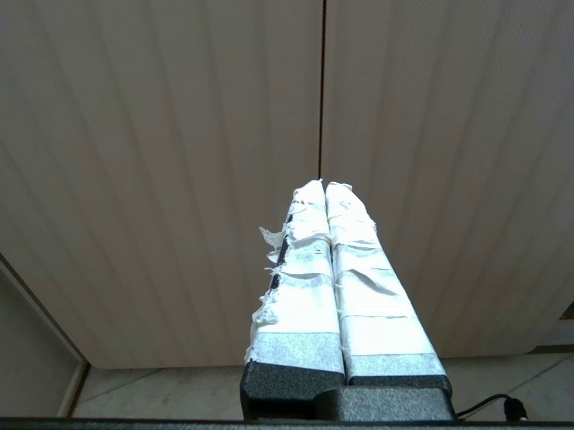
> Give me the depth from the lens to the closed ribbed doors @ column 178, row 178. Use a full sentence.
The estimated depth of the closed ribbed doors @ column 178, row 178 from the camera is 0.435 meters.
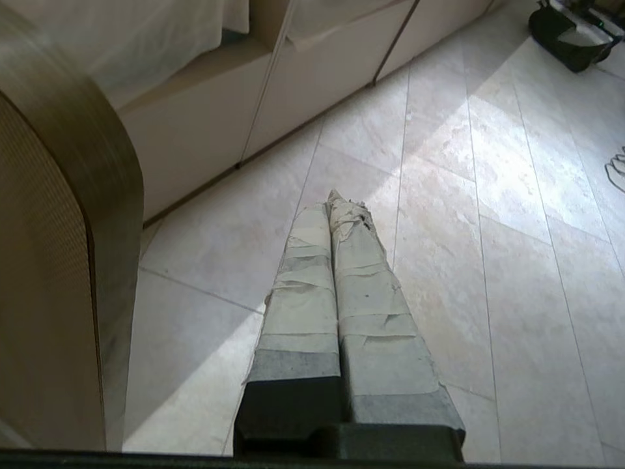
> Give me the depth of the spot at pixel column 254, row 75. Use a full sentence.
The estimated depth of the spot at pixel column 254, row 75 from the camera is 0.943 meters.
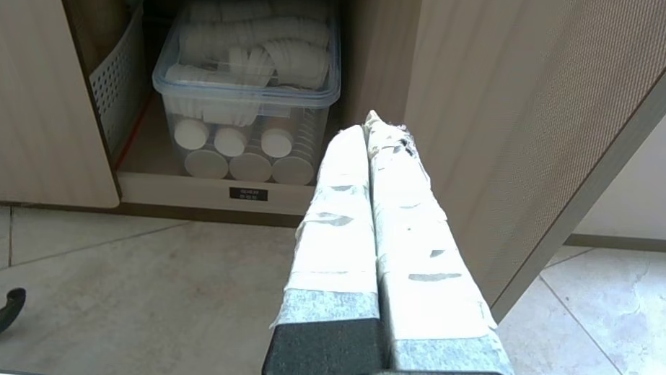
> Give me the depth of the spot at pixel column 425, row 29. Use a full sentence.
The estimated depth of the spot at pixel column 425, row 29 from the camera is 0.434 meters.
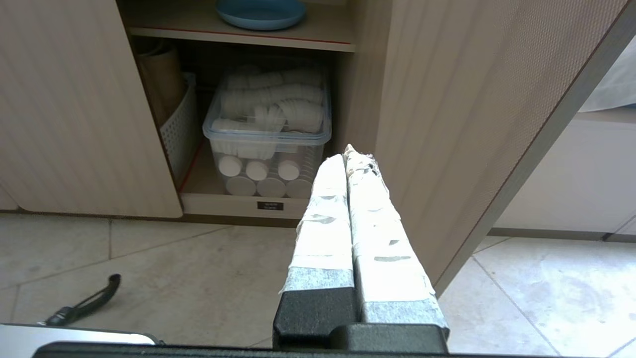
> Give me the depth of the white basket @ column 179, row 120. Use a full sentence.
The estimated depth of the white basket @ column 179, row 120 from the camera is 0.846 meters.
